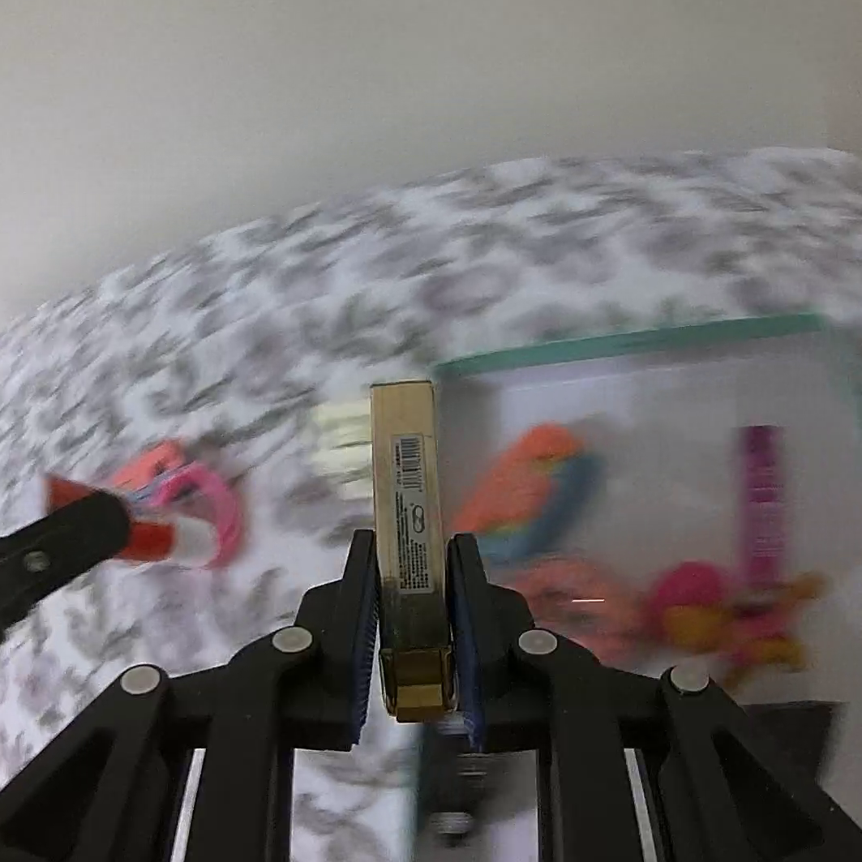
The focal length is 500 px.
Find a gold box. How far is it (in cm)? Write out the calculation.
Position in the image: (405, 485)
Opposite edges: (377, 552), (444, 549)
Size in pixels = √((444 - 377)² + (552 - 549)²) = 67 px
Real size ≈ 1.5 cm
Distance from the camera = focal length · real size / size in pixels = 500 · 1.5 / 67 = 11.2 cm
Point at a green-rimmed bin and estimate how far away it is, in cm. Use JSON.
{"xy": [635, 337], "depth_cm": 24.3}
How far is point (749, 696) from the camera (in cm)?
15.5
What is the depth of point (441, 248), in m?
0.367
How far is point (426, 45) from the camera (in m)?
0.335
